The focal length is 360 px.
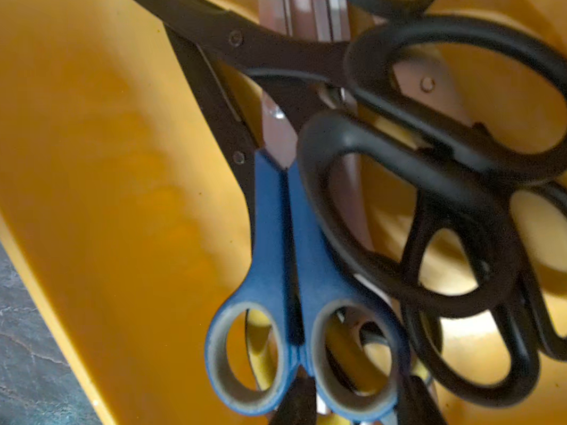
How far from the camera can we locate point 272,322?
11.5 centimetres

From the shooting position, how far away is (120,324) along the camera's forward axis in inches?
5.16

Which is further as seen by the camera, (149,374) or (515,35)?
(149,374)

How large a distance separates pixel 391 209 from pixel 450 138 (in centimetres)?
4.8

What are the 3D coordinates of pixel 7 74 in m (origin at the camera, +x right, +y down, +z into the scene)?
(-0.083, -0.040, 0.128)

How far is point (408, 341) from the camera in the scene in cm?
9.9

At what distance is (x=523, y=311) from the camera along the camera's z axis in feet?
0.31

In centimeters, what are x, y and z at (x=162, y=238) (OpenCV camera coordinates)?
(-4.5, 0.9, 15.2)

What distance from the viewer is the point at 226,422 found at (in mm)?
145

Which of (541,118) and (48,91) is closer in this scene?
(541,118)

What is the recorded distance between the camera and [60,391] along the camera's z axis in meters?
0.26

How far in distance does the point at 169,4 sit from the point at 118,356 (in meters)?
0.11

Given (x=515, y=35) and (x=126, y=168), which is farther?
(x=126, y=168)

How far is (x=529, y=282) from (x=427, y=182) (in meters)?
0.04

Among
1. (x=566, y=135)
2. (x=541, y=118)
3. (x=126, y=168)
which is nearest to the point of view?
(x=566, y=135)

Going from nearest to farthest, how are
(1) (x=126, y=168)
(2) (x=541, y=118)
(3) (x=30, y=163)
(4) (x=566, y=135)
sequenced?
1. (4) (x=566, y=135)
2. (2) (x=541, y=118)
3. (3) (x=30, y=163)
4. (1) (x=126, y=168)

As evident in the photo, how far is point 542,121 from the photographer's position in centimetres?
9.9

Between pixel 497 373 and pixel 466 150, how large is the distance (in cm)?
9.4

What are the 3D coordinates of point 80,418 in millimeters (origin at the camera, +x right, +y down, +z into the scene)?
(-123, 120, 259)

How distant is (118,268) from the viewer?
0.14m

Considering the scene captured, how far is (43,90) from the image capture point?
135mm

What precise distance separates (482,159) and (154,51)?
0.445 feet

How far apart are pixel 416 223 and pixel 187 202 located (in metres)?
0.10
